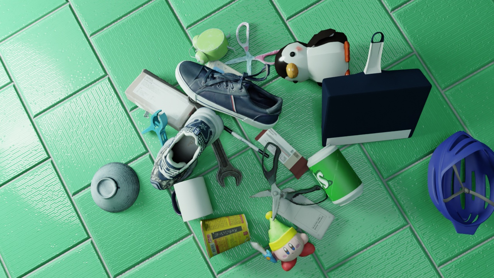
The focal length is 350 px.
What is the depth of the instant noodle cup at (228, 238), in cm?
89.3
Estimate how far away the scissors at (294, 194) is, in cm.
90.6
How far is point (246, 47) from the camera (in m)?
0.959
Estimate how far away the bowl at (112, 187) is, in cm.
93.7
